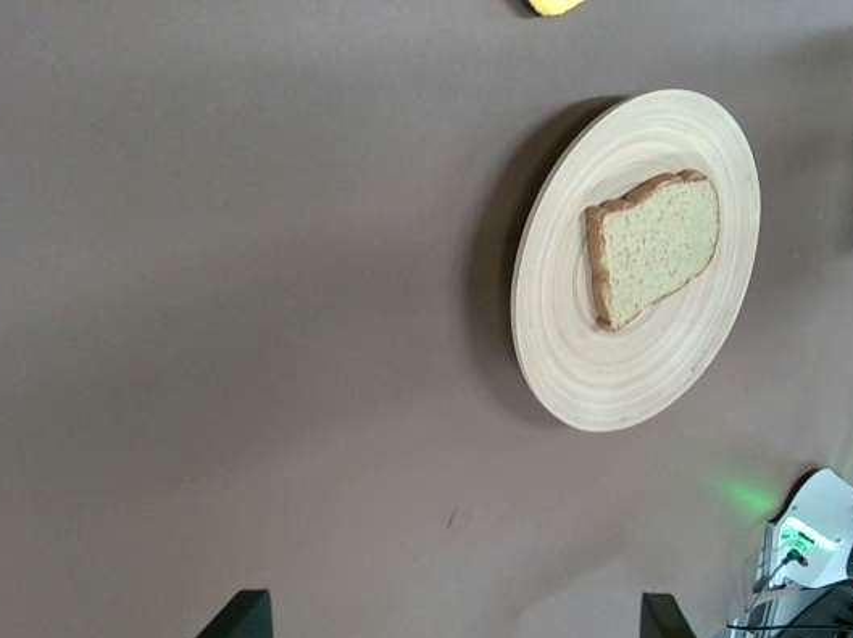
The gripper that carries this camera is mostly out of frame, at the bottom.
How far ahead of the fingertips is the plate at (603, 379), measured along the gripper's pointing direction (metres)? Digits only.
0.432
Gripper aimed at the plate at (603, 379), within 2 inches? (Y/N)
N
